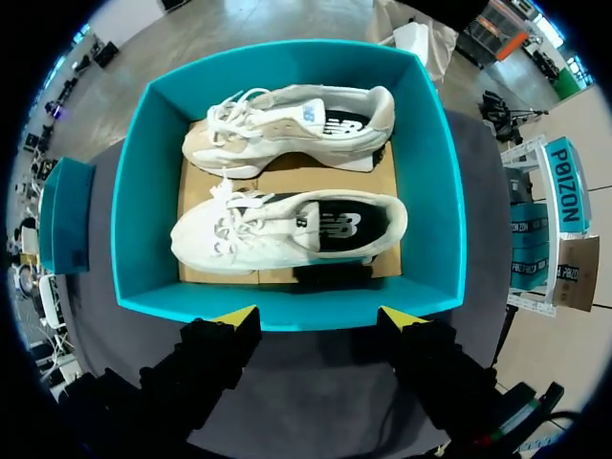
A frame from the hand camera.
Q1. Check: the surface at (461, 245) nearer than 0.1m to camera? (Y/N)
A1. N

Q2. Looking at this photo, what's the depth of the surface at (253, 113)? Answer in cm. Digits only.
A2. 20.4

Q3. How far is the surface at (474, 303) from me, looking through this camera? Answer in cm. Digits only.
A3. 29.0

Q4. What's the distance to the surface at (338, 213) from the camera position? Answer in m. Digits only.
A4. 0.235

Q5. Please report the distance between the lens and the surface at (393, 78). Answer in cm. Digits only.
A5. 20.8

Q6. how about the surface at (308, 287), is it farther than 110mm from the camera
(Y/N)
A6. Y

